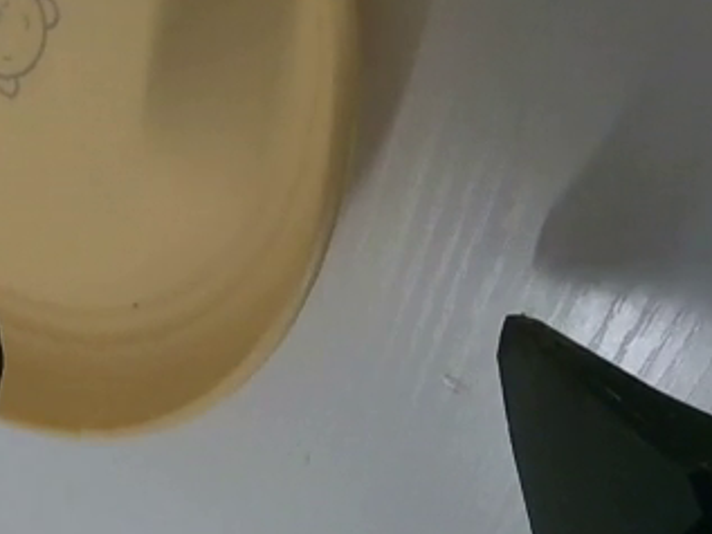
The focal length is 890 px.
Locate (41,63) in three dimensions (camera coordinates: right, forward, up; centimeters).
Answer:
(-6.9, 18.6, 4.4)

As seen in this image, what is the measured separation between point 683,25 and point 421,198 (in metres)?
0.054

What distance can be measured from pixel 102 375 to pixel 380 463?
6.7 centimetres

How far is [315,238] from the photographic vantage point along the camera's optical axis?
0.156 meters

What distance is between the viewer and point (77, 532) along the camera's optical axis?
0.269m

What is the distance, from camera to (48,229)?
8.03 inches

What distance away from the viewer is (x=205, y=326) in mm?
187

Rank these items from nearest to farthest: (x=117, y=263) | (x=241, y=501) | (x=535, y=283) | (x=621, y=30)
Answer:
1. (x=621, y=30)
2. (x=535, y=283)
3. (x=117, y=263)
4. (x=241, y=501)

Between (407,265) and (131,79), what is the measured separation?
0.221 ft

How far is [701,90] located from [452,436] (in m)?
0.087

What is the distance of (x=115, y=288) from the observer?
0.200 metres

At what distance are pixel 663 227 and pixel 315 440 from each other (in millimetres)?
95

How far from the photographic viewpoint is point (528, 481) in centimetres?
13.8

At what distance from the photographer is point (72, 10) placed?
0.574 ft

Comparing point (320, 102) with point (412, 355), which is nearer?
point (320, 102)

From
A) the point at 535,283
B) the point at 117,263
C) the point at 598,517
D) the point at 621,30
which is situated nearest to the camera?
the point at 598,517

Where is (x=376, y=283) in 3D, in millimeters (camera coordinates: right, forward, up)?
(4, 178, -3)

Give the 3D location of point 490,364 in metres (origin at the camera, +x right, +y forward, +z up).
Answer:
(0.026, 0.175, -0.019)

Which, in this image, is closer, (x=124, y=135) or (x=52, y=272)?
(x=124, y=135)

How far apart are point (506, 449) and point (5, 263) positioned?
0.128 m

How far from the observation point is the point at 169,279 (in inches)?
7.51

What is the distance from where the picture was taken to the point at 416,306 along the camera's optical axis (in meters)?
0.177

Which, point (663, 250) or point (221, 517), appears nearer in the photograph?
point (663, 250)
